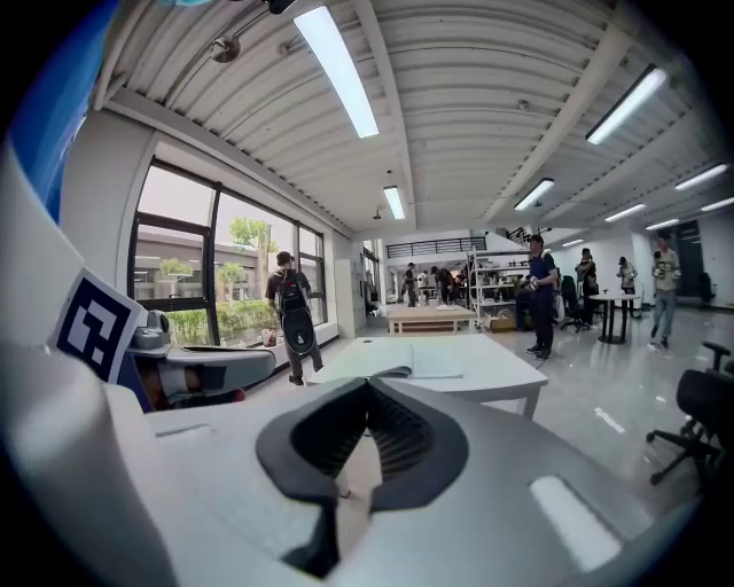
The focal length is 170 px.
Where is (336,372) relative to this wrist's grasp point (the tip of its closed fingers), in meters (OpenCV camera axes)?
(-0.117, 0.247, 0.519)

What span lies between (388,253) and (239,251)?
13.561ft

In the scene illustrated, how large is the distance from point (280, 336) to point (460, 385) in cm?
289.7

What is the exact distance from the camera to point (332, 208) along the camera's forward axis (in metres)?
3.463

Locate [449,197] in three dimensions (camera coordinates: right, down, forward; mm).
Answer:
(1671, -2015, 3131)

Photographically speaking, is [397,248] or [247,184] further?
[397,248]

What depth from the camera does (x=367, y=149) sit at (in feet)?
6.060

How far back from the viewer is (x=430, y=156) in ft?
6.476

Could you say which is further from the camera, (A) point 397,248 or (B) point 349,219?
(A) point 397,248

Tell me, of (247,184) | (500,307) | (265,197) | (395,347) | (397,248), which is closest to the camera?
(395,347)

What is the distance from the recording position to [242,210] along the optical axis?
6.768 ft

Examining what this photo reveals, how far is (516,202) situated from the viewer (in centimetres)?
287.7

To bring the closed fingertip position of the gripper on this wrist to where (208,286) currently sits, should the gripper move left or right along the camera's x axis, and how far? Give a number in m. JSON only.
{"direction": "left", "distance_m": 1.811}

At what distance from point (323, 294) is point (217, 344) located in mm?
2630

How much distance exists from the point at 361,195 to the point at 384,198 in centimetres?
48.0

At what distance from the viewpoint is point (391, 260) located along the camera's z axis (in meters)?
5.241

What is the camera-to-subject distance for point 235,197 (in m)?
1.898

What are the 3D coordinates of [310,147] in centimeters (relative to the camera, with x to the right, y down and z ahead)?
(-72.6, -182.6, 169.4)

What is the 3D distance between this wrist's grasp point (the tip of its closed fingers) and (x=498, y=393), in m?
0.539

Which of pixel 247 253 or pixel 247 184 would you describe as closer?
pixel 247 184

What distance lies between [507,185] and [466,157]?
1.309m

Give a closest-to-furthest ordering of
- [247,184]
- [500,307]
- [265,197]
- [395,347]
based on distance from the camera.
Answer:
[395,347] → [247,184] → [265,197] → [500,307]

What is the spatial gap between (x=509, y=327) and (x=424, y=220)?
3382mm

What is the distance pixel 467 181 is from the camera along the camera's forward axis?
251.2cm

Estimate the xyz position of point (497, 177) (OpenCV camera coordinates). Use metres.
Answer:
(2.230, -2.040, 2.238)

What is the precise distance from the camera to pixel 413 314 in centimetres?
200.9

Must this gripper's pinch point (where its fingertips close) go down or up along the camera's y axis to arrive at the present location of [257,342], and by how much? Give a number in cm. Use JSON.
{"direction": "down", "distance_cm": 66.4}
